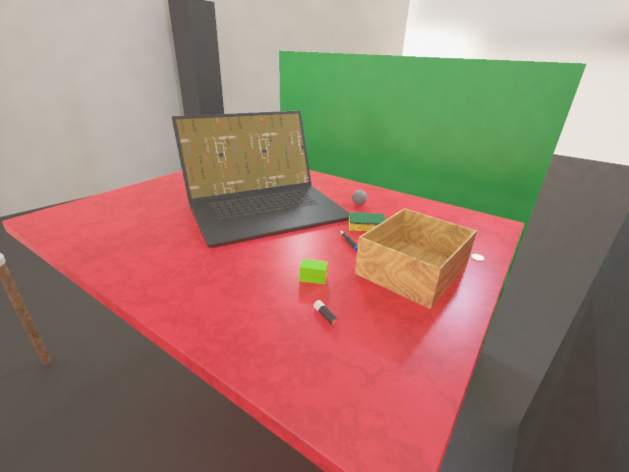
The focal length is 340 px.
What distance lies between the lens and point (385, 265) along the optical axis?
1.968ft

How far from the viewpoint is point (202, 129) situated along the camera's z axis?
2.950 feet

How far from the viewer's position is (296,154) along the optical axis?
101.4 cm

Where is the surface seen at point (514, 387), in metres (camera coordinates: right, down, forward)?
(0.722, 0.548, 1.238)

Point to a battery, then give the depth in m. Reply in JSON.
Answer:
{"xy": [325, 313], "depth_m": 0.535}

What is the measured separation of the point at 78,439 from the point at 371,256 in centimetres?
107.7

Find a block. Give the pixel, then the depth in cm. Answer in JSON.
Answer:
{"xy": [313, 271], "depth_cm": 61.3}

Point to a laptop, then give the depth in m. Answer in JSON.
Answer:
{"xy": [250, 176], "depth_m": 0.959}

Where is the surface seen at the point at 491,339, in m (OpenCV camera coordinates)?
(0.747, 0.437, 1.445)

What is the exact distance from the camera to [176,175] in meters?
1.112

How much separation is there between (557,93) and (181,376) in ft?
4.857

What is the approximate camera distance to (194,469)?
96.7 centimetres

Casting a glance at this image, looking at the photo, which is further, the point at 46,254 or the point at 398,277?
the point at 46,254

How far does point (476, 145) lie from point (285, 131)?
0.609 metres

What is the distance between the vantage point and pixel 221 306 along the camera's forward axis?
0.561m

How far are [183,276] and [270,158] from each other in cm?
47.4

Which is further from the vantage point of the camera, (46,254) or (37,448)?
(37,448)

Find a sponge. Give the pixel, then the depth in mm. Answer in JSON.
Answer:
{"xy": [365, 220], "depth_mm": 802}

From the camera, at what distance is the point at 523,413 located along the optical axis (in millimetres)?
1151

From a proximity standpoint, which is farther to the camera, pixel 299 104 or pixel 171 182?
pixel 299 104

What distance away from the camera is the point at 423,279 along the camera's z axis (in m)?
0.560
